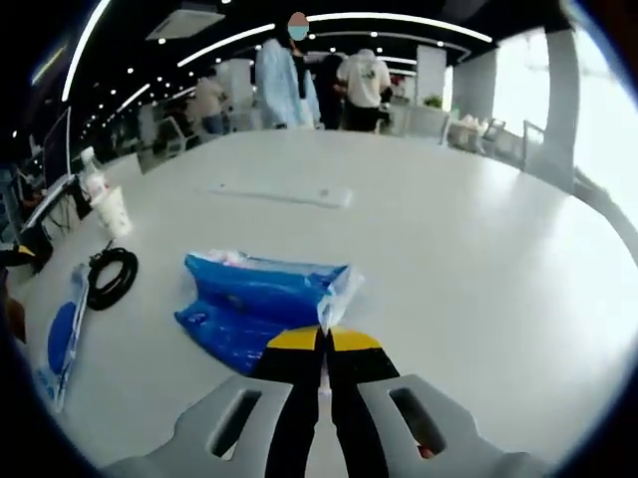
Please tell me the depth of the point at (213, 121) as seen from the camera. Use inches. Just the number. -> 101.9
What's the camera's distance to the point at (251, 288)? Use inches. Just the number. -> 5.0
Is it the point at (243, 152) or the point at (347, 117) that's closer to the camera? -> point at (243, 152)
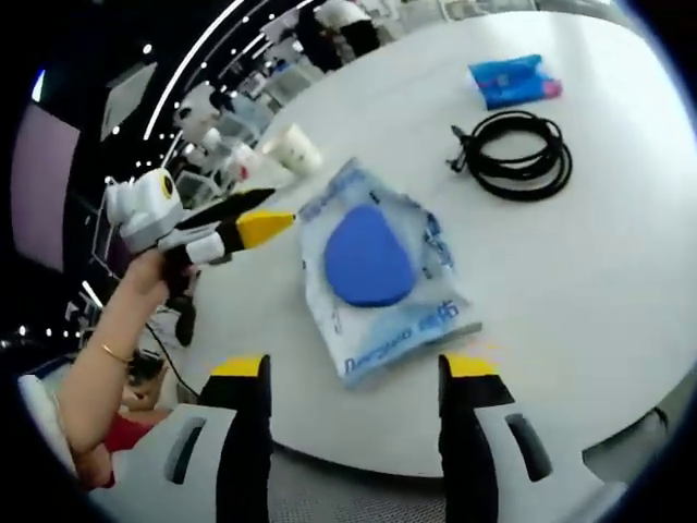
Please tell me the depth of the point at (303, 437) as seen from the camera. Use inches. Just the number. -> 6.1
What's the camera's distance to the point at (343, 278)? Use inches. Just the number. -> 7.7
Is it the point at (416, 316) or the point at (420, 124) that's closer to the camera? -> point at (416, 316)
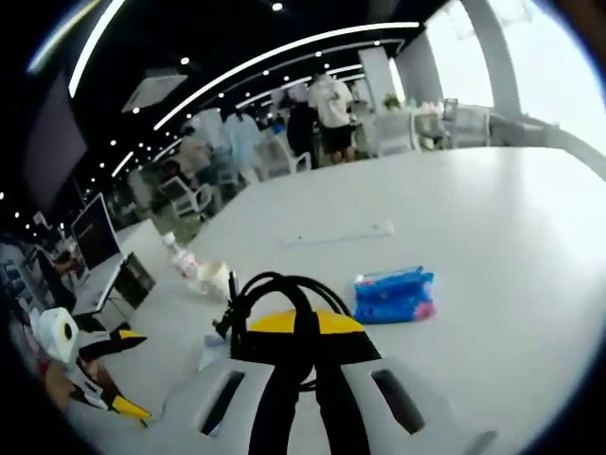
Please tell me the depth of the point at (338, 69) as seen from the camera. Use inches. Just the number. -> 164.6
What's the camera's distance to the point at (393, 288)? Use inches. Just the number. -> 11.0
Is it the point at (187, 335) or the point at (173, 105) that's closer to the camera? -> point at (187, 335)
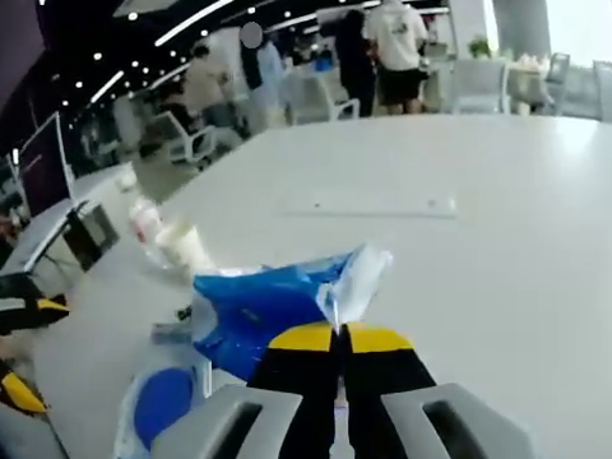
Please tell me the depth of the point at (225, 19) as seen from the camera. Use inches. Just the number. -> 151.8
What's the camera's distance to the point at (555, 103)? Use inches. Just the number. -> 50.0
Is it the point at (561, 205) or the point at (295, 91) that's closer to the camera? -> point at (561, 205)
